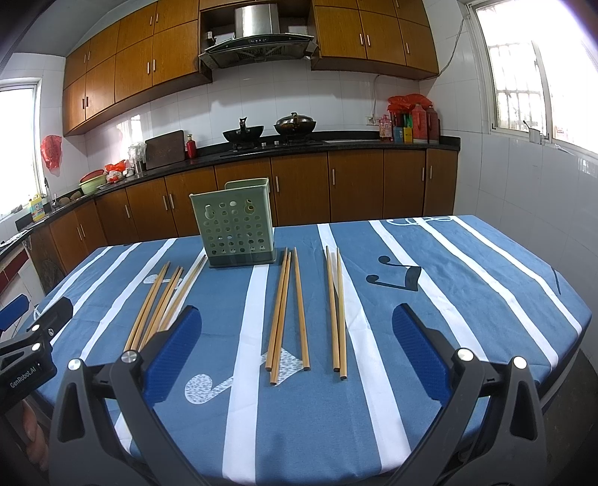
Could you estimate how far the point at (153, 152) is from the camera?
Approximately 1.692 m
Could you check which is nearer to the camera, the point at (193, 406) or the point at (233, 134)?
The point at (193, 406)
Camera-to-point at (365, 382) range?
Approximately 0.190 m
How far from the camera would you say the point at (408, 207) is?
Approximately 1.662 m
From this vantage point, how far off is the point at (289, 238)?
Approximately 0.500 m
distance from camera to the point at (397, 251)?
Approximately 0.416 m
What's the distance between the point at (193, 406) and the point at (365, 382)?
Approximately 0.174 m
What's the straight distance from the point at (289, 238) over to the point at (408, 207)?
Approximately 1.493 m
